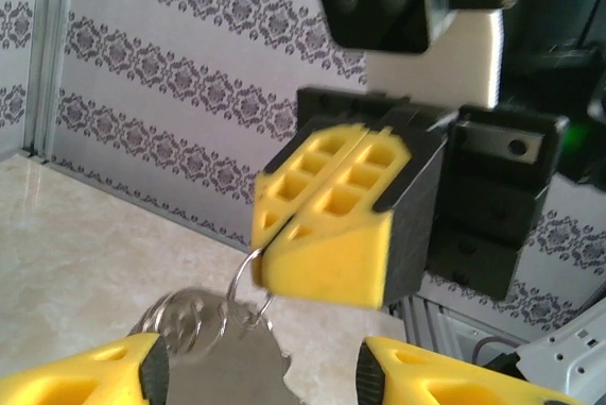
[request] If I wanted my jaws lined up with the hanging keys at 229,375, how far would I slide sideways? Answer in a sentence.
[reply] I need to move sideways to line up with the hanging keys at 229,375, and the move is 0.009 m to the left.
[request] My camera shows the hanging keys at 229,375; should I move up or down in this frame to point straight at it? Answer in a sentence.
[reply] Judging by the wrist camera, the tool tip reaches alignment with the hanging keys at 229,375 by moving down.
